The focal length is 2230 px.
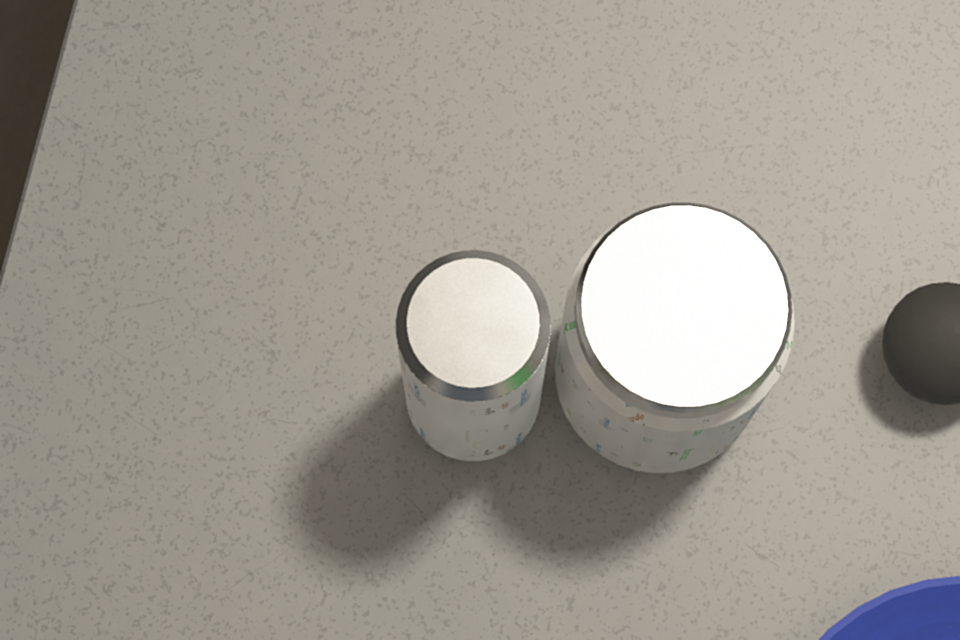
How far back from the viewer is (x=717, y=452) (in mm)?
866

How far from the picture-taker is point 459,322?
2.487ft

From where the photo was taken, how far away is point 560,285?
0.899 m

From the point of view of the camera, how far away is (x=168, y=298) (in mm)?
897

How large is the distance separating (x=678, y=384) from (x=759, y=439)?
12.7 centimetres

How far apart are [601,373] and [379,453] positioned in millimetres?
143

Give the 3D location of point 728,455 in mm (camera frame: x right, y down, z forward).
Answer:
(98, 54, 884)

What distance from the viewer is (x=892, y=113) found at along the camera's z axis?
916 mm

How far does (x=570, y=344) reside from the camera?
2.595 ft

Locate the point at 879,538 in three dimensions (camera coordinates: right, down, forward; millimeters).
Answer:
(157, 86, 877)

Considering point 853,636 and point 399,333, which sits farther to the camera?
point 853,636

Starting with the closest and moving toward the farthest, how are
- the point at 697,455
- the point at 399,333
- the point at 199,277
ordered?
the point at 399,333 < the point at 697,455 < the point at 199,277

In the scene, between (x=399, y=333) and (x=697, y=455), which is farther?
(x=697, y=455)

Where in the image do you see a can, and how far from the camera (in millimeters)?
[473, 353], 756 millimeters

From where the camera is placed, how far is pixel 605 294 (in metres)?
0.775

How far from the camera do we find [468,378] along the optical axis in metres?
0.754

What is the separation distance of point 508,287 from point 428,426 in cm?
9.6

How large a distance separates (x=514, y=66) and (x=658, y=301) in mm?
181
